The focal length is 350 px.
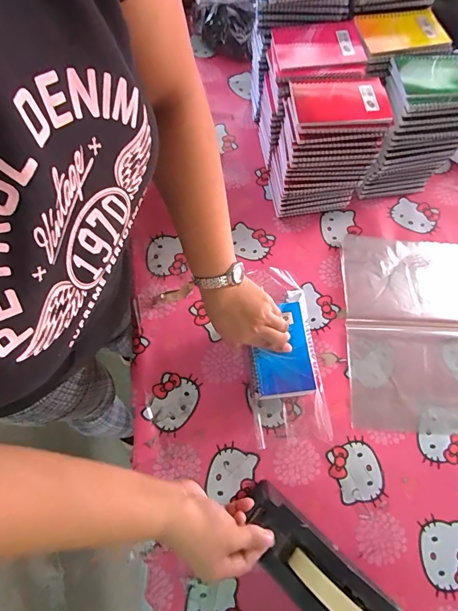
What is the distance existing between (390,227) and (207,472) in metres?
0.52

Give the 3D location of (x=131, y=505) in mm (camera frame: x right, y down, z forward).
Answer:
(-92, 188, 332)

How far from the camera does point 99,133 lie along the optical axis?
223 mm

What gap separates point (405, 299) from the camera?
591 mm

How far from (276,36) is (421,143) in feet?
0.92

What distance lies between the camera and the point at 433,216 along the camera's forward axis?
2.145 feet

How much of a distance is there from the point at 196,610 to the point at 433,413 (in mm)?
424

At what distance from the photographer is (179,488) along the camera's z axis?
365 mm

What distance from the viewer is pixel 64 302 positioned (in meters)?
0.24

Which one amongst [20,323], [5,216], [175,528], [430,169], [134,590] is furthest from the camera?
[134,590]

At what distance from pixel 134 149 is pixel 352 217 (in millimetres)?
501

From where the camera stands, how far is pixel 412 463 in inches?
20.22

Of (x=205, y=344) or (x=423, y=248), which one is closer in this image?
(x=205, y=344)

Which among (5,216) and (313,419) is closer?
(5,216)

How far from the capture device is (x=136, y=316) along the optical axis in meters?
0.58

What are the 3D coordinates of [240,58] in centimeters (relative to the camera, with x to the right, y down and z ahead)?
(2.5, -53.3, 76.1)

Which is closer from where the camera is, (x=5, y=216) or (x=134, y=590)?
(x=5, y=216)

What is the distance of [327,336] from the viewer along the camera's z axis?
573 millimetres

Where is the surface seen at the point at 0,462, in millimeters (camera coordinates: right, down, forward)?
(-197, 135, 304)

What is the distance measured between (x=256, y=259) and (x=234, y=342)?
0.18 meters

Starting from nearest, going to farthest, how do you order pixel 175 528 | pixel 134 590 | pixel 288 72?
1. pixel 175 528
2. pixel 288 72
3. pixel 134 590

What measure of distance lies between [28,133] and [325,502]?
534 mm

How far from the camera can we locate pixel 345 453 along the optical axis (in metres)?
0.52
